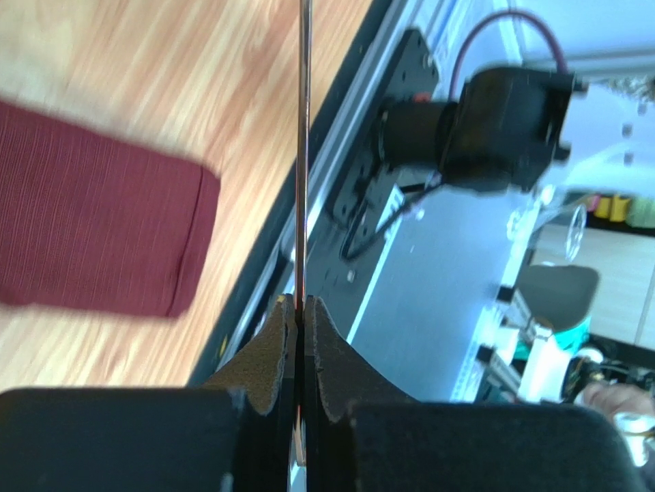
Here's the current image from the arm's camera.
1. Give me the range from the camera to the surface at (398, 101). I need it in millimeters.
399 millimeters
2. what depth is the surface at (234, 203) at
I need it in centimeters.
29.9 centimeters
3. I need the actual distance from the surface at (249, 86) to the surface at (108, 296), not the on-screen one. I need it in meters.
0.161 meters
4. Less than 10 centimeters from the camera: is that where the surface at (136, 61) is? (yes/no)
no
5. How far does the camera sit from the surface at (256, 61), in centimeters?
29.1 centimeters
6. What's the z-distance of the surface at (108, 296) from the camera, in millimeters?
213 millimeters
